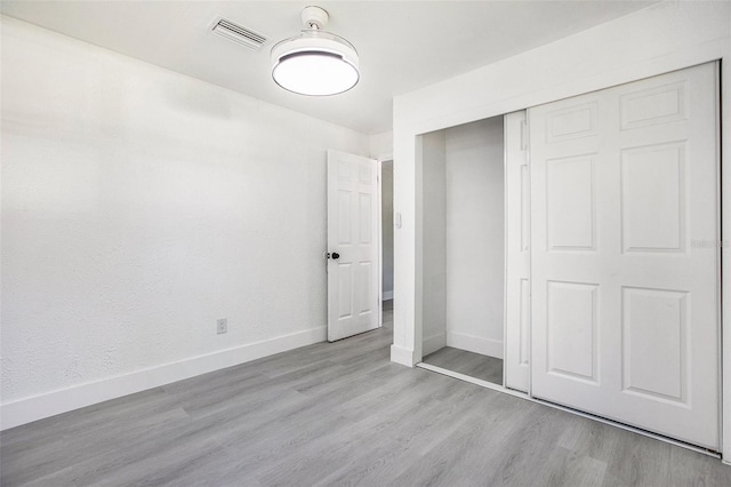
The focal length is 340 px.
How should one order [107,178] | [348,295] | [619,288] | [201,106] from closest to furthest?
[619,288] → [107,178] → [201,106] → [348,295]

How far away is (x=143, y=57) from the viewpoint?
102 inches

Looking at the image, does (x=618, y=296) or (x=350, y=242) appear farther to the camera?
(x=350, y=242)

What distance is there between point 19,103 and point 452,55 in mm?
2897

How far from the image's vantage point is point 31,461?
70.8 inches

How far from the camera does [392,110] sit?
11.9 feet

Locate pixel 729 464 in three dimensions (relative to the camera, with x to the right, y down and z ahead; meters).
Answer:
(1.82, 1.11, 1.73)

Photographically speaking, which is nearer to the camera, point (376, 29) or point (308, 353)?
point (376, 29)

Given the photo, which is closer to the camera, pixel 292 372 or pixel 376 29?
pixel 376 29

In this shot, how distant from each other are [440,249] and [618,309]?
5.72 ft

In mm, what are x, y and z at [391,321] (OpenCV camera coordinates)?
(360, 1095, 4820)

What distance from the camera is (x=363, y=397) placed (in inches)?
99.2

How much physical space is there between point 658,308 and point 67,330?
146 inches

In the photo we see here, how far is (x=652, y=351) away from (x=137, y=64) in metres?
3.99

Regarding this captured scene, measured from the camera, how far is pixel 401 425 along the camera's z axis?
2.13 m

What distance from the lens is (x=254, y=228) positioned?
3.33 m

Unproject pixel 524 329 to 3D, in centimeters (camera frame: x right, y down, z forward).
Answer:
(120, 65, 258)

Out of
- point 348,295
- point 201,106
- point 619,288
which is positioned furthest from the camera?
point 348,295

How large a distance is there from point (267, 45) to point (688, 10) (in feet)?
8.27

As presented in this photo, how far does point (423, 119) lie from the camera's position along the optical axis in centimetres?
311

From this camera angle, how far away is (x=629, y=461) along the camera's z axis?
1.77 m

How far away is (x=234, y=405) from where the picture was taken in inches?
94.7

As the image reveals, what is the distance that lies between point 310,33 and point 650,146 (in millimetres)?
2114
